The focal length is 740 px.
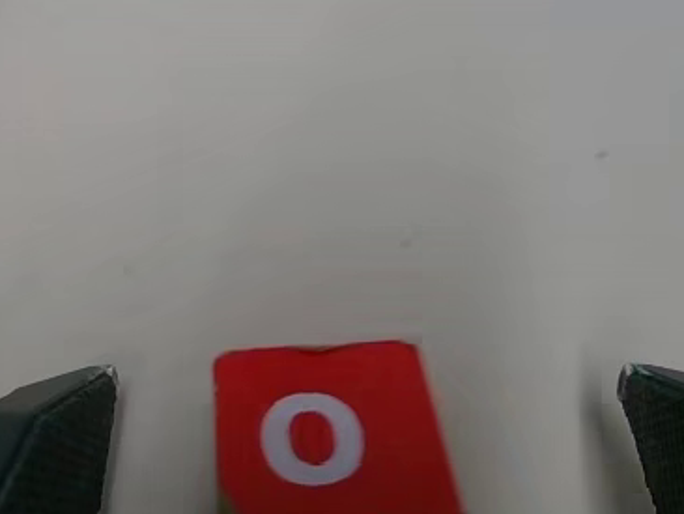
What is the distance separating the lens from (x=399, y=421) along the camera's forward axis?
0.093m

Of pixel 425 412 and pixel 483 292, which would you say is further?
pixel 483 292

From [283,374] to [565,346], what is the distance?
0.048m

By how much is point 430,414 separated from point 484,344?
0.026 metres

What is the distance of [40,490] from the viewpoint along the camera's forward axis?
0.069m

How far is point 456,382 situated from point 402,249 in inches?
1.12

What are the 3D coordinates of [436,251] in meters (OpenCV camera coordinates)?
(0.016, -0.001, 0.131)

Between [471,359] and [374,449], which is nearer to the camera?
[374,449]

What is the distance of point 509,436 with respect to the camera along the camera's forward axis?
10.6 cm

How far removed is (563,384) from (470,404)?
15mm

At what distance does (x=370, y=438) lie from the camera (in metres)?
0.091

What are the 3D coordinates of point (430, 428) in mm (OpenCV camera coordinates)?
(11, 22, 93)

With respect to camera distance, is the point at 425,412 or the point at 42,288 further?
the point at 42,288

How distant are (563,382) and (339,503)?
0.149ft

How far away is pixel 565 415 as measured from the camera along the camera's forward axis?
109 millimetres

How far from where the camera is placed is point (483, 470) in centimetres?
10.2

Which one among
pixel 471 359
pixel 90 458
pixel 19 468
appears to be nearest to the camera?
pixel 19 468

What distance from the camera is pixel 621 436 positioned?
0.109m

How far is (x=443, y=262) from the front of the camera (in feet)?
0.424

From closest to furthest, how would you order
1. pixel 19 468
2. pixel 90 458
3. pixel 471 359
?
pixel 19 468, pixel 90 458, pixel 471 359

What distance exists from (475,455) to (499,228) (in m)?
0.047

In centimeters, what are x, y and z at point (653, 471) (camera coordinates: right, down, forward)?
(4.0, 2.8, 9.5)

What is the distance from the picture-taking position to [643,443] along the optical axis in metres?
0.098
